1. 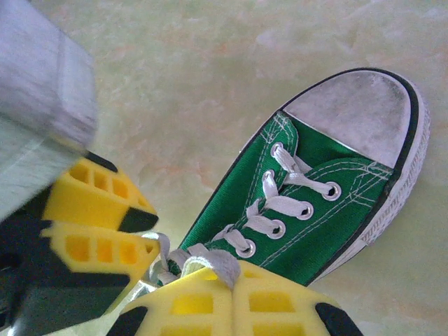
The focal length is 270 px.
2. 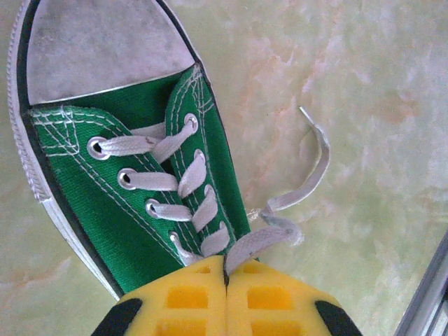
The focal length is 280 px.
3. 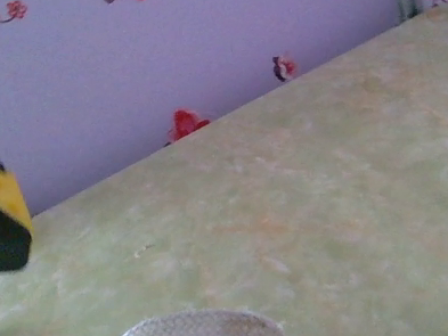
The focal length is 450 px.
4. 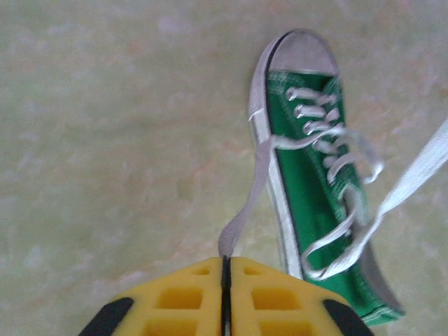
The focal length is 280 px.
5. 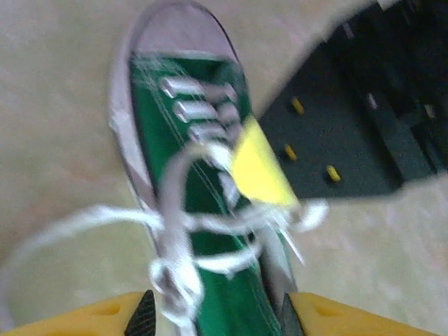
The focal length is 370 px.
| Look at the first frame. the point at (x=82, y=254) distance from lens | 0.106 metres |
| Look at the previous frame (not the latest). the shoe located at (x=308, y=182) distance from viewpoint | 0.220 metres |
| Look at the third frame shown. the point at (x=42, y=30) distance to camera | 0.583 metres |
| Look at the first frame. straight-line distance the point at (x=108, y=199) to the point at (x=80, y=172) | 0.018 metres |
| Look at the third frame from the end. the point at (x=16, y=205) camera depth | 0.163 metres |
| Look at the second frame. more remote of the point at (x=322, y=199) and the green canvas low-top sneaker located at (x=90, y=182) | the point at (x=322, y=199) |
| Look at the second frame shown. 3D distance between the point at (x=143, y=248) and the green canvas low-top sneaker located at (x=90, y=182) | 0.037 metres |
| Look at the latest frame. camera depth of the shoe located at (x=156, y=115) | 0.214 metres |
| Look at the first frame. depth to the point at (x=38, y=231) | 0.097 metres |
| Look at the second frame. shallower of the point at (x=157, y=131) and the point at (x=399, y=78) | the point at (x=157, y=131) |
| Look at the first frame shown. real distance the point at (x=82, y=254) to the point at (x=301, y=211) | 0.098 metres |
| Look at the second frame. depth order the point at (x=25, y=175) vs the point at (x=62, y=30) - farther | the point at (x=25, y=175) |
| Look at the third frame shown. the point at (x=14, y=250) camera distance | 0.157 metres |
